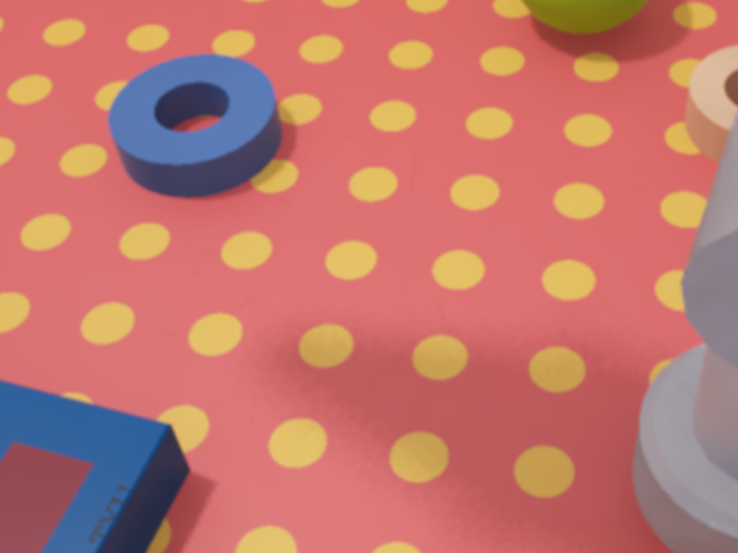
[request] Out of the spot at column 103, row 536 and the spot at column 367, row 218, which one is the farther away?
[reply] spot at column 367, row 218
[request] Give the 3D distance separating the spot at column 367, row 218 and the spot at column 297, row 91. Give it in cm.
[reply] 8.8
[request] What's the depth of the spot at column 153, row 164 in this frame (cm)?
[reply] 46.7
